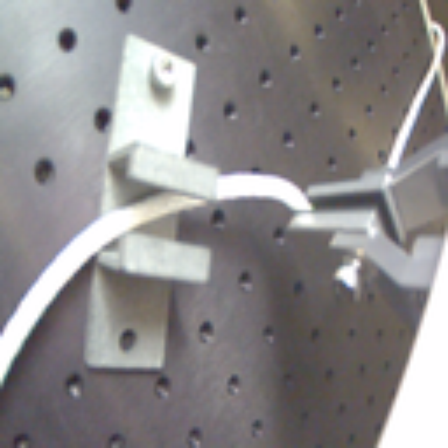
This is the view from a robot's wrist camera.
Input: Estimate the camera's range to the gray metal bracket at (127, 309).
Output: 12.5 cm
